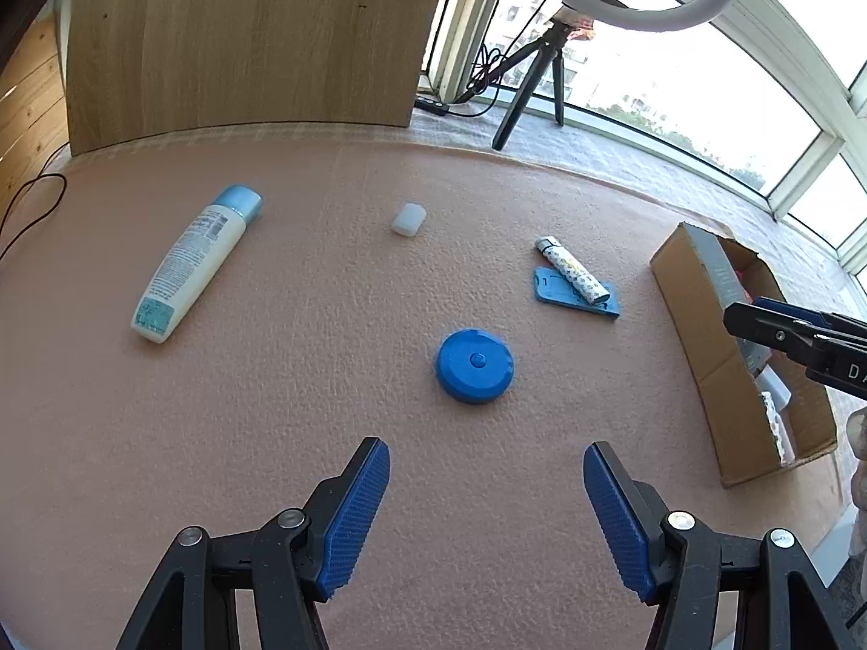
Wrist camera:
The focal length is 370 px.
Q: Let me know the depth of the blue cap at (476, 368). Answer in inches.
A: approximately 9.2 inches
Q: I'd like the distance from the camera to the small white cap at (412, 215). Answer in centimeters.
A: approximately 29.3 centimeters
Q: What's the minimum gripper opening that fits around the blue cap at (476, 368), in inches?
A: approximately 2.0 inches
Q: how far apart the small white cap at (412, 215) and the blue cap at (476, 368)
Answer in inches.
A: approximately 5.8 inches
